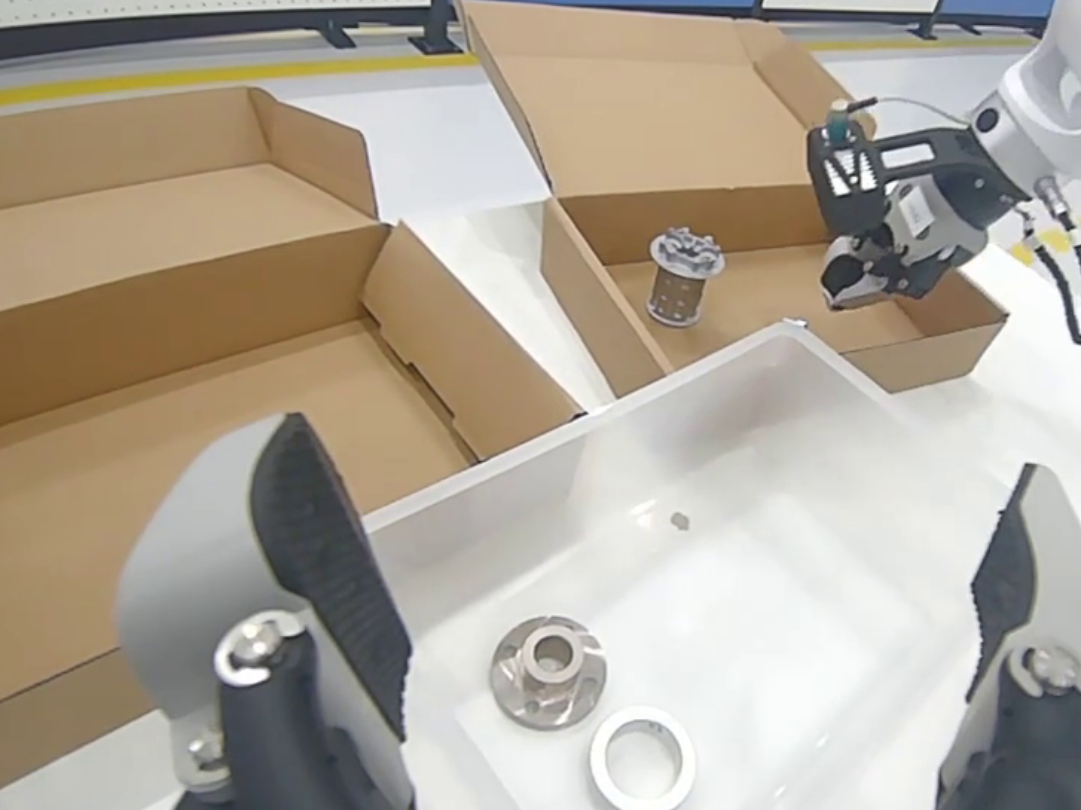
Question: Is the width of the flanged hub above 0.13 metres? (yes/no)
Answer: No

Question: Tell me how far into the scene the flanged hub sits, measured from the camera.
Answer: 0.356 metres.

